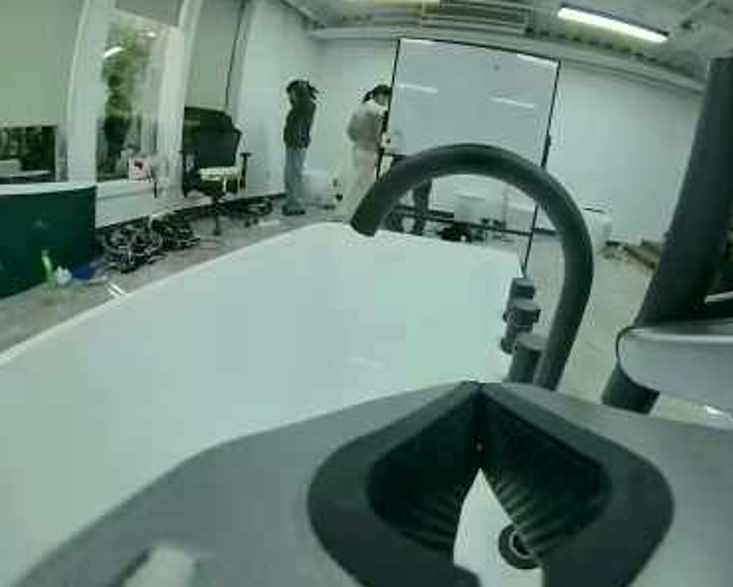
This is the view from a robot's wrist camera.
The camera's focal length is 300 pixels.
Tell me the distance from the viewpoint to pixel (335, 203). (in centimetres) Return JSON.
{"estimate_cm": 417.9}
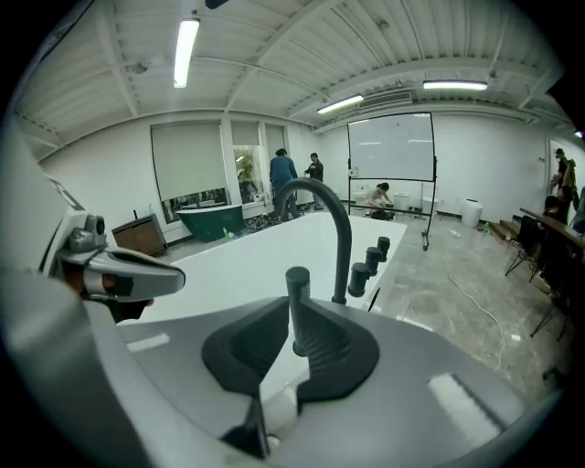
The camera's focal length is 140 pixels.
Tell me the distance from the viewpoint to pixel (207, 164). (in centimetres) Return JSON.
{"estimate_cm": 255.4}
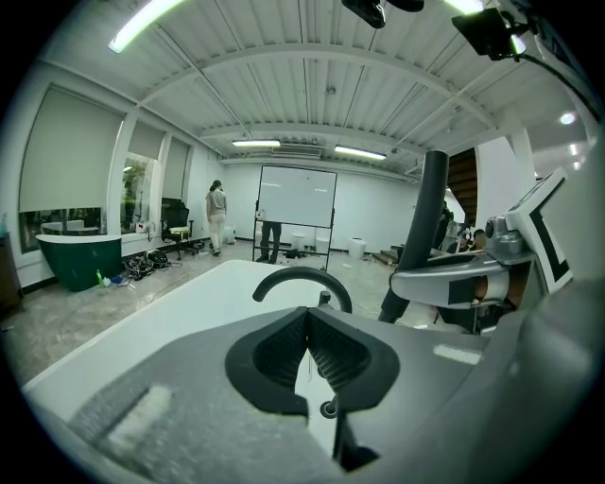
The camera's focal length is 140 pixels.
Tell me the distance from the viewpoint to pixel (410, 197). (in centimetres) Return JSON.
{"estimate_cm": 383.8}
